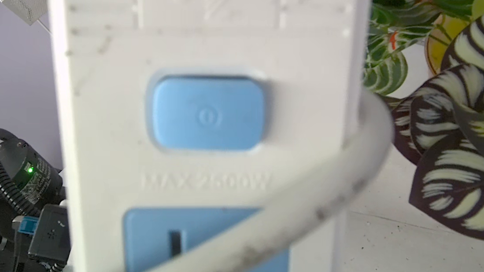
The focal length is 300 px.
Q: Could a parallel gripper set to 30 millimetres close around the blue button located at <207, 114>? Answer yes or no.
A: yes
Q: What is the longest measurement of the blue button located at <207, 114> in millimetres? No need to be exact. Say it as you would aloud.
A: twenty-one millimetres
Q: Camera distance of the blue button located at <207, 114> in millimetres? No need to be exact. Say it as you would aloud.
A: fifty-four millimetres
